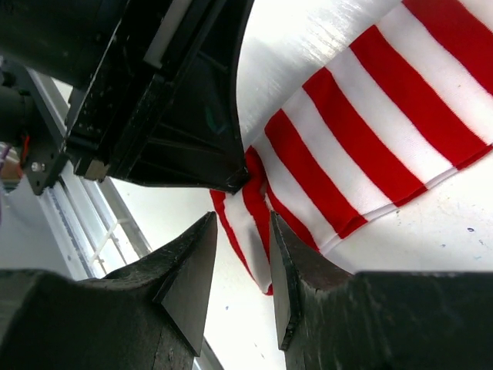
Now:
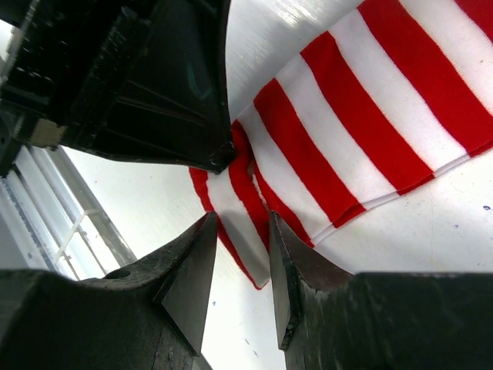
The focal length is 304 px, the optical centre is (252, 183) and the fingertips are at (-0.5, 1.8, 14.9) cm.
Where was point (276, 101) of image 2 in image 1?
[283, 128]
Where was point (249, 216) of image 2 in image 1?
[258, 229]
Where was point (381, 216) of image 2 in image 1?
[380, 227]
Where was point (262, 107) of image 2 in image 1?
[271, 134]
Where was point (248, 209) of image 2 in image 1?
[258, 222]
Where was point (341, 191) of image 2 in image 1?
[343, 204]
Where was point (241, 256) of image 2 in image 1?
[252, 265]
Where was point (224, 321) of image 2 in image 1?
[235, 325]
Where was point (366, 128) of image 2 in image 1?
[362, 147]
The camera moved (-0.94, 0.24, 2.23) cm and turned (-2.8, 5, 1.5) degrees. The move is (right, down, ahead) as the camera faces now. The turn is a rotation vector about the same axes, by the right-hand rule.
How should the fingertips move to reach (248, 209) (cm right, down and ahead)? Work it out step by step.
Same point in image 1: (258, 222)
Lens distortion: small
With the camera's turn undone = (258, 222) rotated by (2.8, -5, -1.5) degrees = (232, 207)
Disparity in x = 232 - 248 = -16 px
Pixels from centre = 232 - 252 = -20 px
Depth = (focal length · move right - pixels from centre · move ahead) / disparity = (304 · (-0.94) - (-20) · 2.23) / (-16) = (-285.76 - (-44.6)) / (-16) = -241.16 / (-16) = 15.1 cm
Right of the camera = (x - centre x) · depth / focal length = (248 - 252) · 15.1 / 304 = -0.2 cm
Down from the camera = (y - centre y) · depth / focal length = (209 - 183) · 15.1 / 304 = 1.3 cm
From the fingertips = (right, down, depth) - fingertips = (-0.2, 1.3, 15.1) - (-0.5, 1.8, 14.9) = (0.3, -0.5, 0.2) cm
Is that point where the fingertips would close? maybe
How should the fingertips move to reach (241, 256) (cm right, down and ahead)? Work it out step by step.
Same point in image 1: (252, 265)
Lens distortion: small
With the camera's turn undone = (252, 265) rotated by (2.8, -5, -1.5) degrees = (227, 250)
Disparity in x = 227 - 241 = -14 px
Pixels from centre = 227 - 252 = -25 px
Depth = (focal length · move right - pixels from centre · move ahead) / disparity = (304 · (-0.94) - (-25) · 2.23) / (-14) = (-285.76 - (-55.75)) / (-14) = -230.01 / (-14) = 16.4 cm
Right of the camera = (x - centre x) · depth / focal length = (241 - 252) · 16.4 / 304 = -0.6 cm
Down from the camera = (y - centre y) · depth / focal length = (256 - 183) · 16.4 / 304 = 3.9 cm
From the fingertips = (right, down, depth) - fingertips = (-0.6, 3.9, 16.4) - (-0.5, 1.8, 14.9) = (-0.1, 2.1, 1.5) cm
Is that point where the fingertips would close? no
